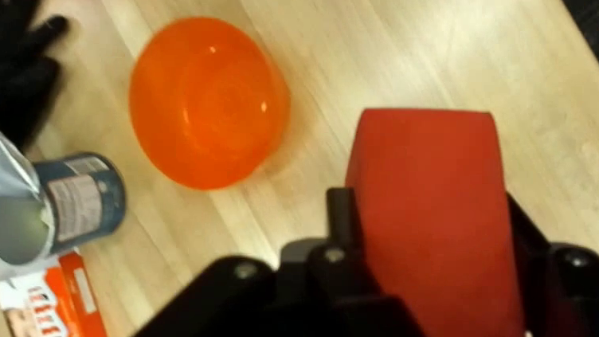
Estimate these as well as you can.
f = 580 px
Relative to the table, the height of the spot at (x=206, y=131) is 0 centimetres.
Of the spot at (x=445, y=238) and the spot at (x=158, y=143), the spot at (x=445, y=238) is higher.
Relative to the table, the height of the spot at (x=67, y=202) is 7 centimetres.
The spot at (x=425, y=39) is 0 centimetres above the table.
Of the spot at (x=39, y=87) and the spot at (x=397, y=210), the spot at (x=397, y=210) is higher.
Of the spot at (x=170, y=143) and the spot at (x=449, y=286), the spot at (x=170, y=143) is lower.
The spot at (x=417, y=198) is 26 centimetres above the table.
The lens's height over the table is 41 centimetres.
